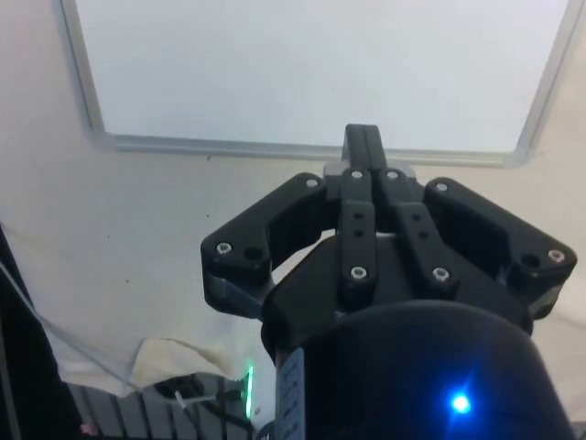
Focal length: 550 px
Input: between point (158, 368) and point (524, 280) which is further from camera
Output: Comparing point (524, 280) and point (158, 368), the more distant object is point (158, 368).
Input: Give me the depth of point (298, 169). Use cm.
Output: Point (298, 169) has a depth from the camera of 52.0 centimeters.
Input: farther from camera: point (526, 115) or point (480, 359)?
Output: Comparing how far point (526, 115) and point (480, 359) are from the camera, the farther is point (526, 115).
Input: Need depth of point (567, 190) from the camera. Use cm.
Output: The camera sees point (567, 190) at a depth of 53.2 centimeters.
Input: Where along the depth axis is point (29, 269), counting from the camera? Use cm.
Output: The camera is separated from point (29, 269) by 63.4 centimeters.
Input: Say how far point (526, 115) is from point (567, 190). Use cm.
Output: Point (526, 115) and point (567, 190) are 10.4 centimeters apart.
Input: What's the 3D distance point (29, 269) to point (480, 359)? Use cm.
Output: The Euclidean distance from point (29, 269) to point (480, 359) measures 62.1 centimeters.
